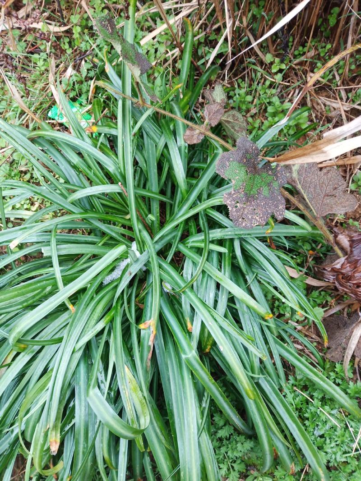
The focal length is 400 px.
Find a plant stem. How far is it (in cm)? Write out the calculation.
Pixel: (171, 115)
Edge pixels: (96, 81), (233, 148)
Apparent size = √((233 − 96)² + (148 − 81)²) = 153 px
Actual size ≈ 23.0 cm
Depth = focal length × actual size ÷ apparent size = 400 × 23.0 ÷ 153 = 60.1 cm
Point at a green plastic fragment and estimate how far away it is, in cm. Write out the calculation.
Pixel: (75, 109)
Edge pixels: (48, 112), (91, 116)
Apparent size = √((91 − 48)² + (116 − 112)²) = 43 px
Actual size ≈ 9.6 cm
Depth = focal length × actual size ÷ apparent size = 400 × 9.6 ÷ 43 = 89.3 cm
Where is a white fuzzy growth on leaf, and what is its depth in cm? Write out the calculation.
Pixel: (122, 266)
Edge pixels: (104, 285), (137, 249)
Apparent size = √((137 − 104)² + (285 − 249)²) = 49 px
Actual size ≈ 8.9 cm
Depth = focal length × actual size ÷ apparent size = 400 × 8.9 ÷ 49 = 72.7 cm
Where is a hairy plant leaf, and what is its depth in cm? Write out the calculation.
Pixel: (251, 186)
Edge pixels: (237, 142), (264, 224)
Apparent size = √((264 − 237)² + (224 − 142)²) = 86 px
Actual size ≈ 12.2 cm
Depth = focal length × actual size ÷ apparent size = 400 × 12.2 ÷ 86 = 56.7 cm
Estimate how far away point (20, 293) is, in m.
0.655
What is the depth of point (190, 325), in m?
0.646
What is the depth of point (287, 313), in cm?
73.5
